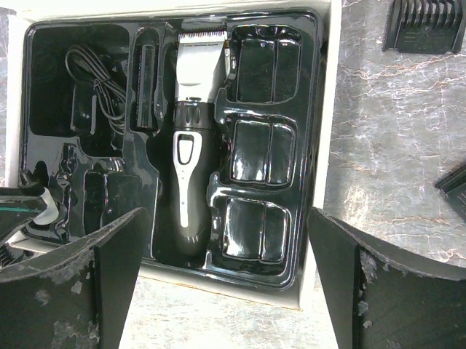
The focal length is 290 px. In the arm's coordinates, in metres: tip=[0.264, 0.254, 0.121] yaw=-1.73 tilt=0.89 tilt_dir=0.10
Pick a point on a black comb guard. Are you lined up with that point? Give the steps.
Black comb guard: at (421, 25)
Going straight down, the gripper lands at: (253, 202)
Gap right in the image ≈ 0.117 m
Gap up in the image ≈ 0.127 m
Image right, in the arm's axes = (cos(yaw), sin(yaw)) = (cos(-1.73), sin(-1.73)) = (-0.159, -0.987)
Image up, in the arm's axes = (-sin(yaw), cos(yaw)) = (0.987, -0.159)
Move = gap right × image right + gap up × image up = 0.117 × (-0.159, -0.987) + 0.127 × (0.987, -0.159) = (0.107, -0.136) m
Goal = tip + move = (0.264, 0.254) + (0.107, -0.136) = (0.371, 0.118) m
Length of the move = √(0.107² + (-0.136)²) = 0.173 m
Lined up (within 0.02 m)? 0.173 ≥ 0.02, so no
